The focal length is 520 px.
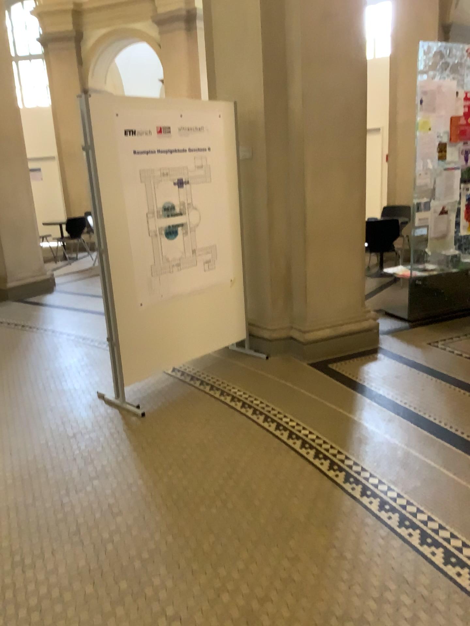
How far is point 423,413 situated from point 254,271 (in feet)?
5.63

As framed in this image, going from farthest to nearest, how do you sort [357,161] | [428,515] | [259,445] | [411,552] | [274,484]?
[357,161], [259,445], [274,484], [428,515], [411,552]

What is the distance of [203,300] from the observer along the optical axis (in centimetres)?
390

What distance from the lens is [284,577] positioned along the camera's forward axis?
1959mm

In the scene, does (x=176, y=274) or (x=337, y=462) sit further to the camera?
(x=176, y=274)

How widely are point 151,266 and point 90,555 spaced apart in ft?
6.04

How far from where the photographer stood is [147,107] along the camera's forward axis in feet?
10.7

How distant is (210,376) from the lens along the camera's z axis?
3881mm

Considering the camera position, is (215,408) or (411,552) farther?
(215,408)

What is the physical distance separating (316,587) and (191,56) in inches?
176

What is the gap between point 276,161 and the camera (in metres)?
3.91

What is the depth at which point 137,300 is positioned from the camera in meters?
3.39

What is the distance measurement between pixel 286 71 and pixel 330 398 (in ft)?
7.63

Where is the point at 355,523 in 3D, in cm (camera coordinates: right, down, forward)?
(51, 90, 223)

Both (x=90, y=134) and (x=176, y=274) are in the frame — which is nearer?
(x=90, y=134)

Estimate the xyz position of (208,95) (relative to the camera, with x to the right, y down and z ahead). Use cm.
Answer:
(-24, -182, 441)

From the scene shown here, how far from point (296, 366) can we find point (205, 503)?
5.75ft

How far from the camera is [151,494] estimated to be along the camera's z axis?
2506mm

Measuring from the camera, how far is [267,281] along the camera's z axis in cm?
416

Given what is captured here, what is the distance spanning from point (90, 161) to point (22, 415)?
5.57ft

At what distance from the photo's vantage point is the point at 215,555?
2.09 metres

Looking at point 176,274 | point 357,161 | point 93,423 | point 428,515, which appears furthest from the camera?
point 357,161

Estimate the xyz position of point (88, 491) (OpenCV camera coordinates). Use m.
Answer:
(-0.72, 0.88, 2.56)
